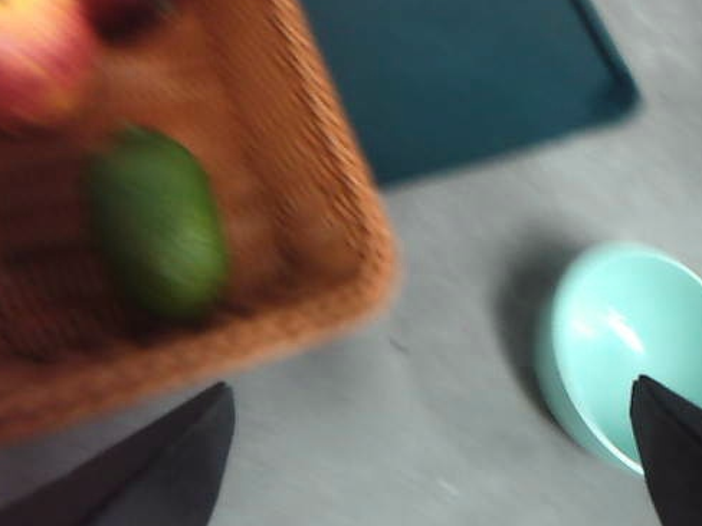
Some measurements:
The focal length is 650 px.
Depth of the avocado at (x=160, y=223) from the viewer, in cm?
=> 26.4 cm
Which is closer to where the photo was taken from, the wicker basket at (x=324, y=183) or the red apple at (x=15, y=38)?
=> the red apple
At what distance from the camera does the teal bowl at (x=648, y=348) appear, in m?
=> 0.404 m
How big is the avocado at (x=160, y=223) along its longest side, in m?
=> 0.087 m
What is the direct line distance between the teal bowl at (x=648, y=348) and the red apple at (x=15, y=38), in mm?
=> 361 mm
